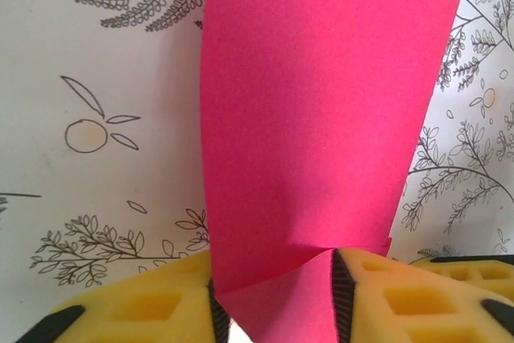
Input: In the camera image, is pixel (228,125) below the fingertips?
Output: no
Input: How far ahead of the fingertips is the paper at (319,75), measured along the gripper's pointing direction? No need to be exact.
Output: about 0.03 m
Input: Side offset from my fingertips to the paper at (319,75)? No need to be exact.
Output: 0.01 m to the right
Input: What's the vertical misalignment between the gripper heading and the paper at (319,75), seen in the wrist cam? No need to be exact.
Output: 0.04 m up
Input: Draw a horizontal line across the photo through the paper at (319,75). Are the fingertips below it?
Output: yes
